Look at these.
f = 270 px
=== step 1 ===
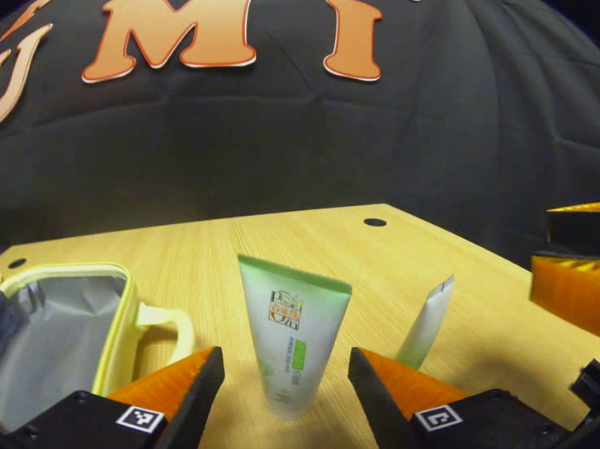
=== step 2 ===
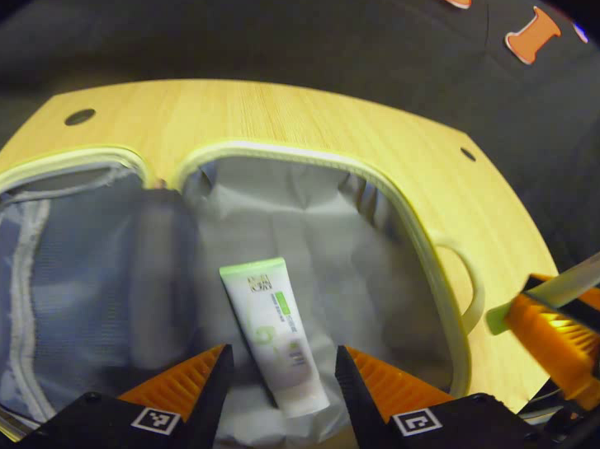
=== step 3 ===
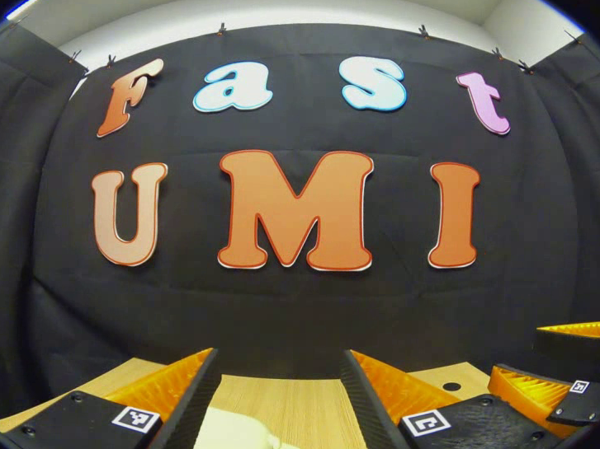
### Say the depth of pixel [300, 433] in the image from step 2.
Estimated at 14.5 cm.

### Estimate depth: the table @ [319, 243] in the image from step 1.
50.0 cm.

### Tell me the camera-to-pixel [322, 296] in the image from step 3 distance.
Maybe 64.2 cm.

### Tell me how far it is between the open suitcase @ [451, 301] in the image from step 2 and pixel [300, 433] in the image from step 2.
Approximately 17.2 cm.

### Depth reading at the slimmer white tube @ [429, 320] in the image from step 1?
15.1 cm or so.

